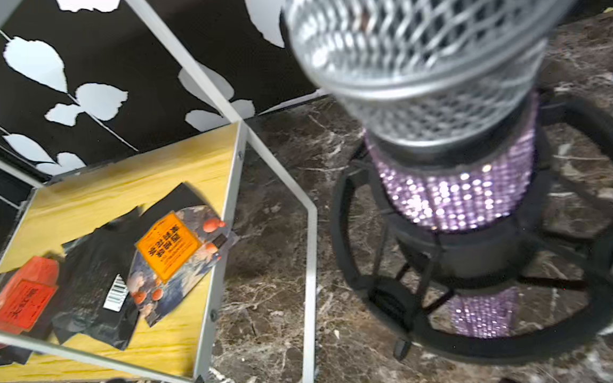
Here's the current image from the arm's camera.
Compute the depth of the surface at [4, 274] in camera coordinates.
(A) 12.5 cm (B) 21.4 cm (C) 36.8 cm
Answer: C
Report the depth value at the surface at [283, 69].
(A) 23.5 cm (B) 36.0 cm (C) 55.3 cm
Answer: C
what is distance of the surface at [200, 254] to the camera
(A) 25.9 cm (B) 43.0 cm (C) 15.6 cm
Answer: A
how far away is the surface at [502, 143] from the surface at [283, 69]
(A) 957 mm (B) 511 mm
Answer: B
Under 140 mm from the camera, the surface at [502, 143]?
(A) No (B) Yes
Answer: B
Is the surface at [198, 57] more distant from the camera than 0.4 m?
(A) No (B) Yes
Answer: B
